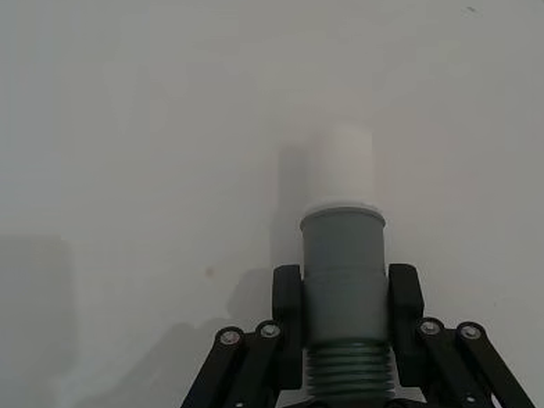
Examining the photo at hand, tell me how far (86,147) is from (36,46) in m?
0.059

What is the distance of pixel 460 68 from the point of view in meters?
0.202

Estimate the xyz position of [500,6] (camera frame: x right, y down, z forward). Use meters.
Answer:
(0.090, -0.078, 0.209)

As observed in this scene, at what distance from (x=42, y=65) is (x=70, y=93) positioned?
0.021 m

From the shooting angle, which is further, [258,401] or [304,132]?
[304,132]

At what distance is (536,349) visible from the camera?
0.524ft

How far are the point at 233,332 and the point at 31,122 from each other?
0.442 ft

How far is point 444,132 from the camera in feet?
0.634

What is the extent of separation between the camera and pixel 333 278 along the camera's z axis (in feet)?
0.500

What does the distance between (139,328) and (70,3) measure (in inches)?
5.91

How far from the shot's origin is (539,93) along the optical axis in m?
0.192

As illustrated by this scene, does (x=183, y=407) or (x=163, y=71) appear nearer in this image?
(x=183, y=407)

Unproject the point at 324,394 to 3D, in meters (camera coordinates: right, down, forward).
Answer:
(0.014, 0.052, 0.147)

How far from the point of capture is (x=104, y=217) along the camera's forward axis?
0.207 metres

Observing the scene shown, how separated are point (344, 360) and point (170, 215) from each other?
0.290ft

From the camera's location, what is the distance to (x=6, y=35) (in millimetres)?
250

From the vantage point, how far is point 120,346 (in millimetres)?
187

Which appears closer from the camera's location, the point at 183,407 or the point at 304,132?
the point at 183,407

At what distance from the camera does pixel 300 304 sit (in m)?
0.152

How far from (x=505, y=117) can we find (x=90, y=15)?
17.8cm

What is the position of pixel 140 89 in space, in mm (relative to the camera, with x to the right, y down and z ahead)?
(-52, -46, 225)
